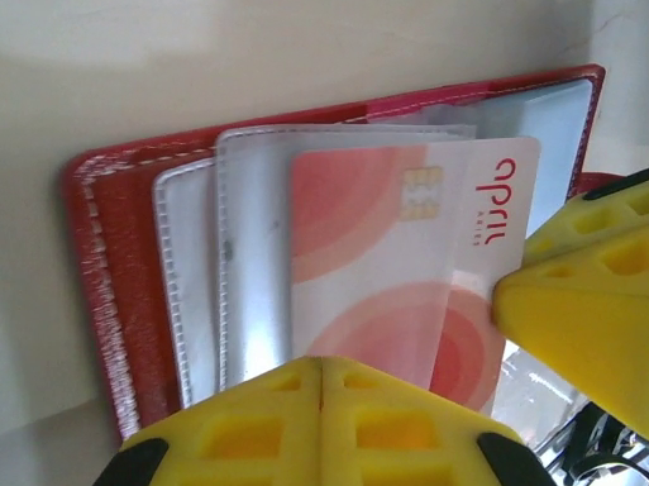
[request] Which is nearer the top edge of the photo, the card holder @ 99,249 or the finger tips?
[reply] the card holder @ 99,249
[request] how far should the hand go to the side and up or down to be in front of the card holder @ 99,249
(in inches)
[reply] left: 1.4 inches; up: 1.3 inches
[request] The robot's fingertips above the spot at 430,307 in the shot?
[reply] no
